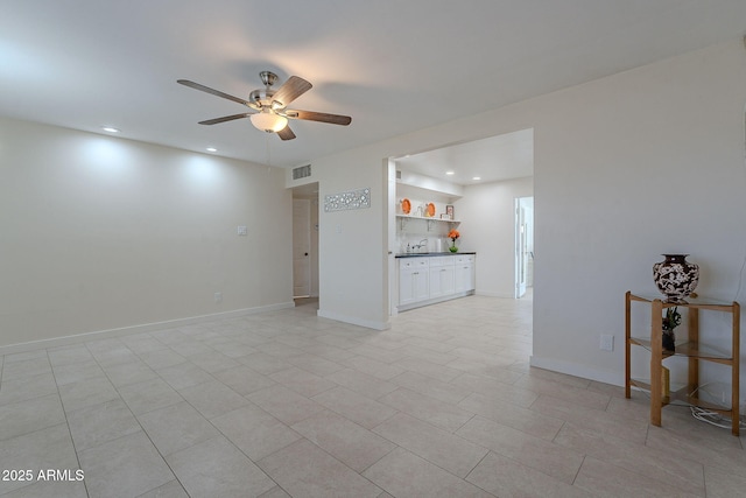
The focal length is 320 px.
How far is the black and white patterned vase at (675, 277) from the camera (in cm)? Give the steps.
Opposite edges: (652, 276), (699, 276)
Actual size ≈ 29.8 cm
Size in pixels = 699 - 652 = 47 px
Depth = focal length · actual size / size in pixels = 320 · 29.8 / 47 = 202.9 cm
